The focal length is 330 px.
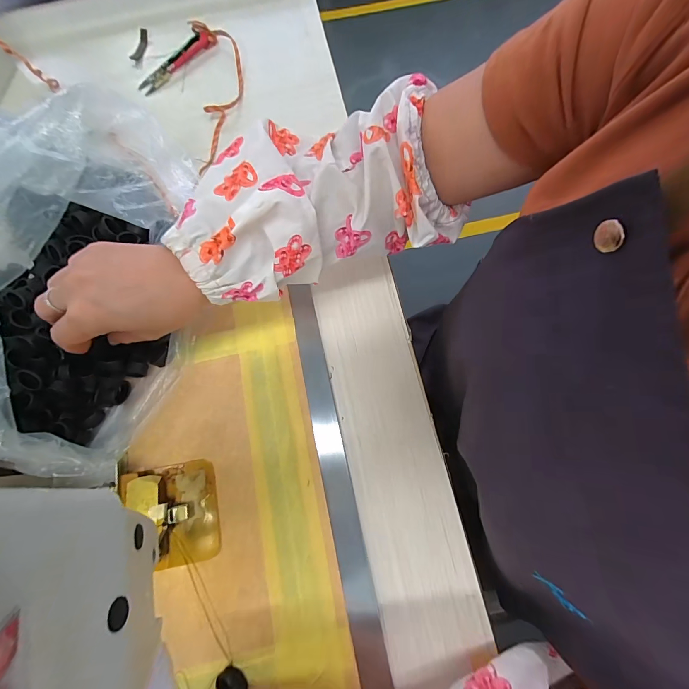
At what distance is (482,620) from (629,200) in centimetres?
28.0

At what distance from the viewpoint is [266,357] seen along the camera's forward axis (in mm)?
293

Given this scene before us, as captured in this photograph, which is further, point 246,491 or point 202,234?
point 246,491

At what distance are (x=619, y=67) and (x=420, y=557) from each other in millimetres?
310

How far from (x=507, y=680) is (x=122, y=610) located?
0.23m

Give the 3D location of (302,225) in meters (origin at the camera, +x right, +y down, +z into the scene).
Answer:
(-0.028, -0.078, 0.215)

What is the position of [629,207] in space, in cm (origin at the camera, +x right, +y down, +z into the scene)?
(10.4, -5.0, 12.0)

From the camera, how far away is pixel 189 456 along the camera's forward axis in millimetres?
273

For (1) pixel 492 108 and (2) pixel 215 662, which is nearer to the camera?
(1) pixel 492 108

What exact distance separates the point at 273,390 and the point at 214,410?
0.171 ft

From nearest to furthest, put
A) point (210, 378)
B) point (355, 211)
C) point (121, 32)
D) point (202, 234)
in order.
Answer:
1. point (202, 234)
2. point (355, 211)
3. point (210, 378)
4. point (121, 32)

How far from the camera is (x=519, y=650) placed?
0.22 meters

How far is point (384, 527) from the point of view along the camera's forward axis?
0.856ft

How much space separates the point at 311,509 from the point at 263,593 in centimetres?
6.6

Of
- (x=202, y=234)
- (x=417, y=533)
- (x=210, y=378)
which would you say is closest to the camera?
(x=202, y=234)

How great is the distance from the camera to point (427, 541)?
0.843 feet

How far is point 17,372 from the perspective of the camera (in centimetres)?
25.3

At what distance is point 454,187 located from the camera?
0.801 ft

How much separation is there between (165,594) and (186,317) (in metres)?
0.21

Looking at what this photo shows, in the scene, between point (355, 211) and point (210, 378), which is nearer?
point (355, 211)

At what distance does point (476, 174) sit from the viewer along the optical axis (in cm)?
23.4

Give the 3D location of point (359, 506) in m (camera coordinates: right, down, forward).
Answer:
(0.012, 0.131, 0.265)

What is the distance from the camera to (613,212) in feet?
0.41
